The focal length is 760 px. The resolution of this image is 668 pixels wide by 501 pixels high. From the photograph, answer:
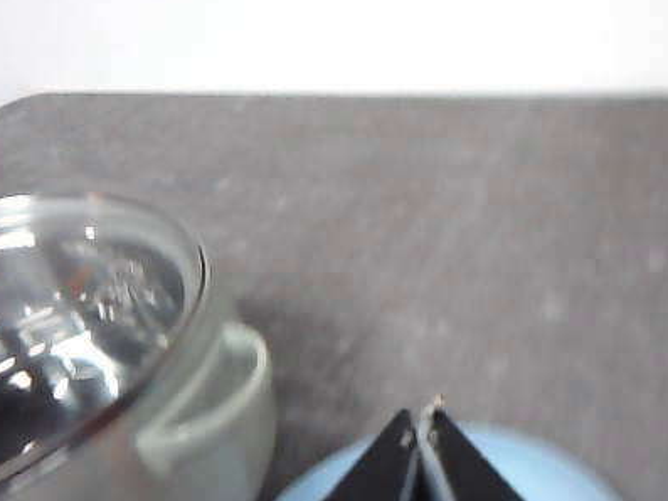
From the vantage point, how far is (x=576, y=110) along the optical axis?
714 millimetres

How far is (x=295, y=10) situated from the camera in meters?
0.832

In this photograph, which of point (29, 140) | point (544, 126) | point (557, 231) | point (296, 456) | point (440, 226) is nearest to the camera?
point (296, 456)

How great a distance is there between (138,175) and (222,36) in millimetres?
207

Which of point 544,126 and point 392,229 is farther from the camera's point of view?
point 544,126

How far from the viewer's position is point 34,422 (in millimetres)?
470

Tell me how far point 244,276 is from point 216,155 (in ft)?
0.749

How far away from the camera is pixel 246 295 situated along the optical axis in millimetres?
586

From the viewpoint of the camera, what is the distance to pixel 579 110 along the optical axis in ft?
2.340

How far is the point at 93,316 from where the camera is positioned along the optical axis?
0.472m

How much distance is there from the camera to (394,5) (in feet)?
2.556

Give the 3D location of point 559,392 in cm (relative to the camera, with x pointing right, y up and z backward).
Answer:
(13.3, -8.4, -43.5)

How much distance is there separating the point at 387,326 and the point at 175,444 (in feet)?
0.755

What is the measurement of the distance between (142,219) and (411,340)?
185 millimetres

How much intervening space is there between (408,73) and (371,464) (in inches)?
29.49

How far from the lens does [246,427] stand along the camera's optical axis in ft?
1.225

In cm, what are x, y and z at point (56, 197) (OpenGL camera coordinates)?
(-15.6, 3.0, -45.6)

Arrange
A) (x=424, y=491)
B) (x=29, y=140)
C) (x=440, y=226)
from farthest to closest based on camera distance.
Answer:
1. (x=29, y=140)
2. (x=440, y=226)
3. (x=424, y=491)

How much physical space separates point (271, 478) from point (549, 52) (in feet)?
1.668

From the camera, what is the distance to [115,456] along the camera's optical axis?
309 millimetres

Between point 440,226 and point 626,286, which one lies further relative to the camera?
point 440,226

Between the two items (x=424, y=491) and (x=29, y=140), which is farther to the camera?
(x=29, y=140)

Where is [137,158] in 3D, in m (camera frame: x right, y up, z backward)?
(-0.203, 0.095, -0.827)
